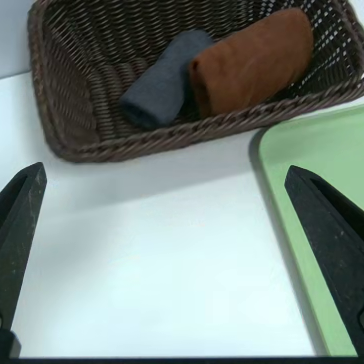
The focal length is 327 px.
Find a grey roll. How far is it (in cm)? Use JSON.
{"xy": [160, 94], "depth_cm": 33.5}
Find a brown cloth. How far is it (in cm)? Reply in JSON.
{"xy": [251, 63], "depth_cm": 30.5}
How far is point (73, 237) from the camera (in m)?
0.363
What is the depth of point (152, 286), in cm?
33.5
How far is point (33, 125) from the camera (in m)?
0.420
